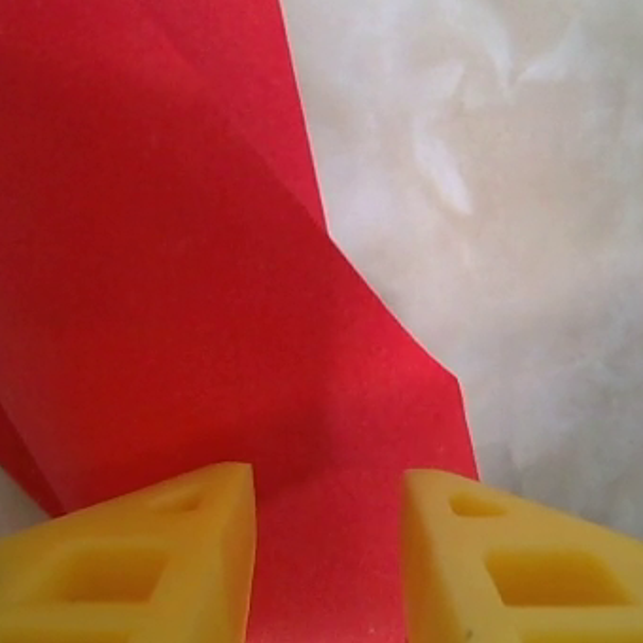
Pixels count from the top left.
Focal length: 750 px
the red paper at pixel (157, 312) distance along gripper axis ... 0.005 m
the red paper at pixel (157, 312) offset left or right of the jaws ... 0.021 m to the left
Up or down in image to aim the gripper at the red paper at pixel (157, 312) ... up
